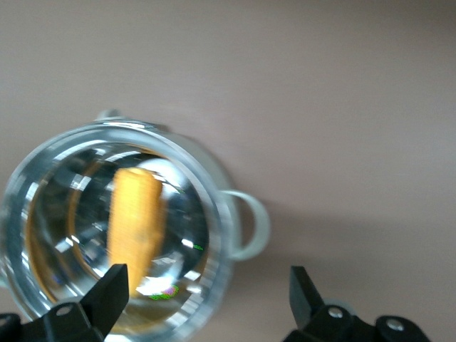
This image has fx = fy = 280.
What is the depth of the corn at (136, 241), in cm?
34.1
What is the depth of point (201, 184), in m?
0.264
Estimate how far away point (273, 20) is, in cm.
38.3
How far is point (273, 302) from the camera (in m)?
0.401
